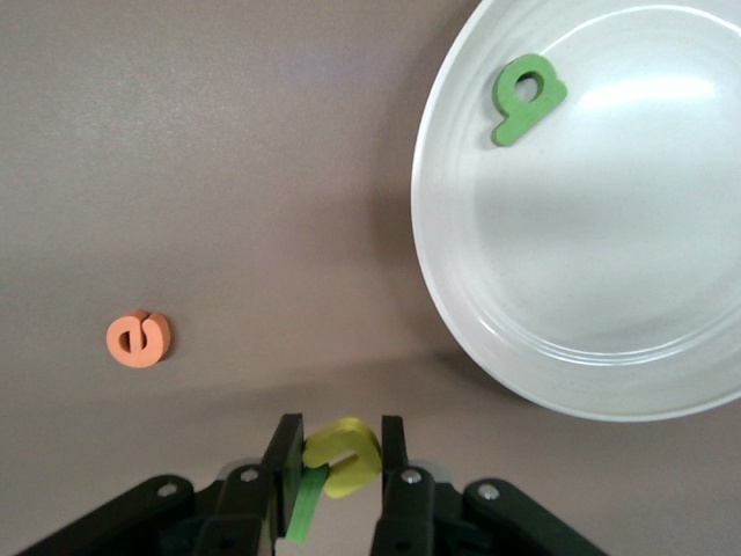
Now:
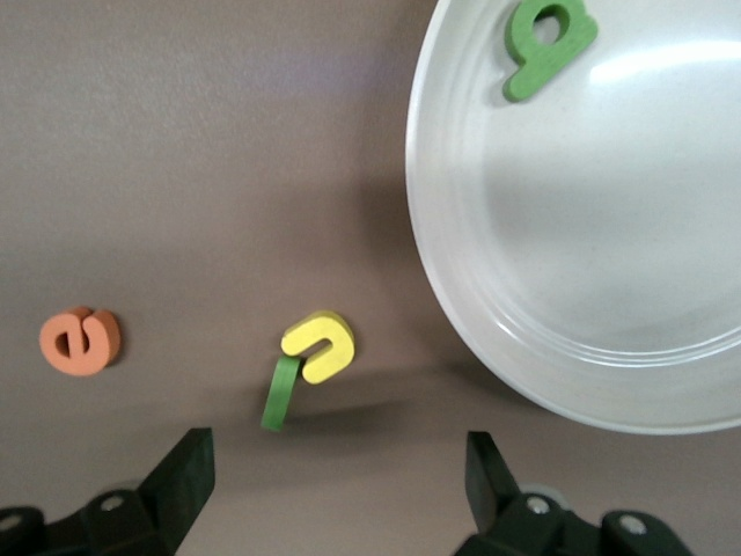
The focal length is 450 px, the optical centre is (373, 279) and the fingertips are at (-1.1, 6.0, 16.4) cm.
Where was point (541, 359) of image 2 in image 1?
[522, 357]
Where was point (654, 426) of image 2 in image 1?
[616, 415]
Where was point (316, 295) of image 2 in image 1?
[331, 296]
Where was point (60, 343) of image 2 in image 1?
[123, 340]
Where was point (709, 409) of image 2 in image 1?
[663, 401]
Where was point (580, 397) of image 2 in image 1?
[555, 390]
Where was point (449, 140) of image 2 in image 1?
[447, 176]
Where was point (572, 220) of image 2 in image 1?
[549, 241]
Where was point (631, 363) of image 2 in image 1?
[601, 362]
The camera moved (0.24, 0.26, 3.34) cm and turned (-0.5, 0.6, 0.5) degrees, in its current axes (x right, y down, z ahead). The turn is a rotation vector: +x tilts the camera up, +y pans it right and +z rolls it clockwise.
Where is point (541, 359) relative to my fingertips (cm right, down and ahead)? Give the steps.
In image 1: (522, 357)
Lens distortion: small
Without the rotation = (522, 357) rotated by (0.5, -0.6, -0.5) degrees = (517, 351)
Shift in x = 517 − 541 = -24 px
Pixels from centre = 517 − 373 = 144 px
Depth = (focal length × move right − pixels from centre × move ahead) / shift = (450 × 0.24 − 144 × 3.34) / (-24) = (108 − 480.96) / (-24) = -372.96 / (-24) = 15.5 cm
Right of the camera = (x − centre x) × depth / focal length = (541 − 373) × 15.5 / 450 = 5.8 cm
Down from the camera = (y − centre y) × depth / focal length = (359 − 279) × 15.5 / 450 = 2.8 cm
Offset = (right, down, depth) − fingertips = (5.8, 2.8, 15.5) − (-1.1, 6.0, 16.4) = (6.9, -3.2, -0.9) cm
Would closing now pinch that exact spot? no
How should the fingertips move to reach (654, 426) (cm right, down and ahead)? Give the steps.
In image 1: (616, 415)
Lens distortion: small
Without the rotation = (616, 415) rotated by (0.5, -0.6, -0.5) degrees = (610, 408)
Shift in x = 610 − 654 = -44 px
Pixels from centre = 610 − 373 = 237 px
Depth = (focal length × move right − pixels from centre × move ahead) / shift = (450 × 0.24 − 237 × 3.34) / (-44) = (108 − 791.58) / (-44) = -683.58 / (-44) = 15.5 cm
Right of the camera = (x − centre x) × depth / focal length = (654 − 373) × 15.5 / 450 = 9.7 cm
Down from the camera = (y − centre y) × depth / focal length = (426 − 279) × 15.5 / 450 = 5.1 cm
Offset = (right, down, depth) − fingertips = (9.7, 5.1, 15.5) − (-1.1, 6.0, 16.4) = (10.8, -0.9, -0.9) cm
Would closing now pinch that exact spot? no
